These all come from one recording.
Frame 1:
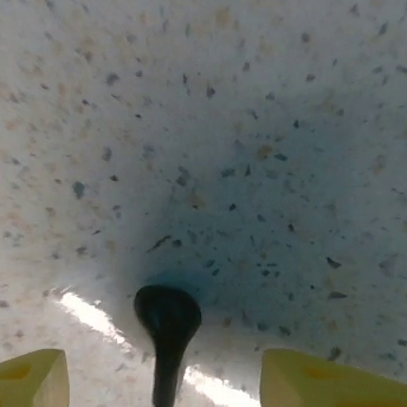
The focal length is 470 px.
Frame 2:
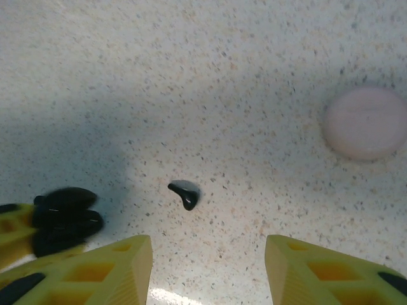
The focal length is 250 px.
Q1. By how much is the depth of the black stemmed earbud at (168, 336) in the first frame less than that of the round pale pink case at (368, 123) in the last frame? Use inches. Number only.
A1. 1.9

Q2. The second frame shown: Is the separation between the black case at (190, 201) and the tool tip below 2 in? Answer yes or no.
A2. No

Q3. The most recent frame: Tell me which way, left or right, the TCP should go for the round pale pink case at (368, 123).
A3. right

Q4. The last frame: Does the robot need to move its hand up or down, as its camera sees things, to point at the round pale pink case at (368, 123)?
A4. up

